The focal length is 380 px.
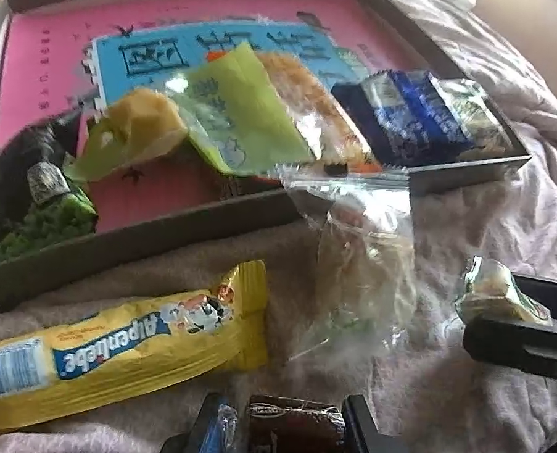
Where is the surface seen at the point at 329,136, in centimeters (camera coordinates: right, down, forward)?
(2.2, -4.0, 16.2)

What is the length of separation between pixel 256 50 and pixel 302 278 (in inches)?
6.39

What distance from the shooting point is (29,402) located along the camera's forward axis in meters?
0.078

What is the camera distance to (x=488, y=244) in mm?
204

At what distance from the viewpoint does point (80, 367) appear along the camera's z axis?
0.286 ft

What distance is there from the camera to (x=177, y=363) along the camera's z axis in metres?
0.101

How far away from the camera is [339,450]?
0.313ft

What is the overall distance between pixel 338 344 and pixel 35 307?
11.1cm

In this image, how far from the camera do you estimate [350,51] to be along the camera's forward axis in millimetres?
263

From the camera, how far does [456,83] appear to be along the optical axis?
218mm

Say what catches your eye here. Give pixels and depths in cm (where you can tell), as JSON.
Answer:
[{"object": "clear bag", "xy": [359, 267]}, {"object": "yellow bar", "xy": [99, 353], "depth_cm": 9.1}, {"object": "green pea pack", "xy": [31, 205], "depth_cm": 10.8}, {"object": "pink liner", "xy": [61, 51], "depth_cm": 19.2}, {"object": "brown candy", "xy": [290, 440], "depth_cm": 9.6}, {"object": "lime pack", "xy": [228, 119], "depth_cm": 15.8}]

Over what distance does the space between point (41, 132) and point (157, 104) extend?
4.6 centimetres

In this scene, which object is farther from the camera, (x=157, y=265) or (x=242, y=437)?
(x=157, y=265)

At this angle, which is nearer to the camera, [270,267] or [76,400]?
[76,400]

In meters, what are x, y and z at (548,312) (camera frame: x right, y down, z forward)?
(0.118, 0.031, 0.134)

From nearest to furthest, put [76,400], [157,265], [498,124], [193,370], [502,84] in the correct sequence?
[76,400], [193,370], [157,265], [498,124], [502,84]

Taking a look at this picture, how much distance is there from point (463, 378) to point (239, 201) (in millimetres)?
129

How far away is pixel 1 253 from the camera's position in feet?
0.357
